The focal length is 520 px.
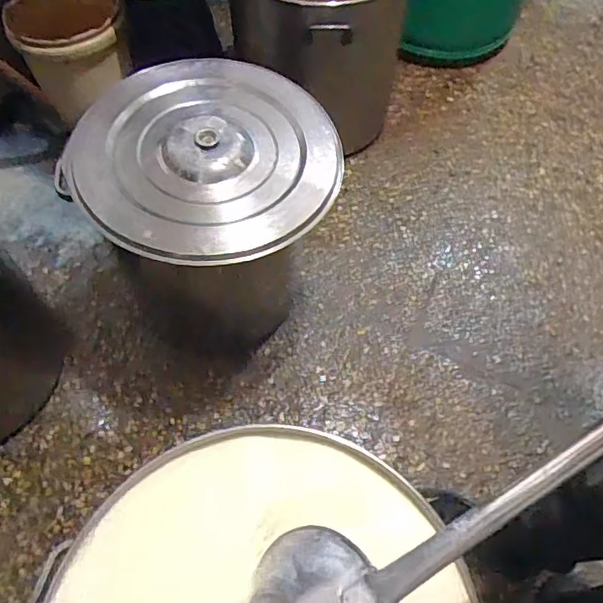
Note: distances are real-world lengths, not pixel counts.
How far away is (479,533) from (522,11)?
2.085 m

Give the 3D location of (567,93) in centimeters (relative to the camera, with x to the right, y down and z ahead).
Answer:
(90.6, -70.8, 178.3)

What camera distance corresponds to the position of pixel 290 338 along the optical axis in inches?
52.10

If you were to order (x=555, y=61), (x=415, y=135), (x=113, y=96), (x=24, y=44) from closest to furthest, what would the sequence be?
1. (x=113, y=96)
2. (x=24, y=44)
3. (x=415, y=135)
4. (x=555, y=61)

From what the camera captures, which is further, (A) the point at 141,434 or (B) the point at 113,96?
(A) the point at 141,434

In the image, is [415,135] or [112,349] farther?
[415,135]

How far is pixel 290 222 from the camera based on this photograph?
921 mm

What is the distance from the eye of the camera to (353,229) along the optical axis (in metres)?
1.487

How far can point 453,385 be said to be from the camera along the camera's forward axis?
4.133 feet

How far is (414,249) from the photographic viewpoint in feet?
4.836

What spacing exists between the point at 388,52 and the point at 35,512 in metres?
1.728

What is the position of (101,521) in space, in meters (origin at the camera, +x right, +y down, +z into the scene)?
(-0.247, 0.271, 0.647)

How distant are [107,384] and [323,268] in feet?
2.032

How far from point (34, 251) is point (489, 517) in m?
1.374

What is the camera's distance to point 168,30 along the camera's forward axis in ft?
5.264

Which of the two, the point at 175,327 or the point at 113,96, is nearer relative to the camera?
the point at 113,96

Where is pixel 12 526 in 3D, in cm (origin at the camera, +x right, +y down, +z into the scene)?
(-61.4, 47.7, 111.2)

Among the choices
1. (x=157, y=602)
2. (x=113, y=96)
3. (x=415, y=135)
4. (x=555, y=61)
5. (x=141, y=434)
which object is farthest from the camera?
(x=555, y=61)

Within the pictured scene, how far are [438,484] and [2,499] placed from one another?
939 mm

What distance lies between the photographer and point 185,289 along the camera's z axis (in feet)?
4.413

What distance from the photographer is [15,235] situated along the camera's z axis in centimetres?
150.0

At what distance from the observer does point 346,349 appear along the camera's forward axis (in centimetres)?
130.6

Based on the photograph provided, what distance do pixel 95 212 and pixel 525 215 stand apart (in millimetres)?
1192
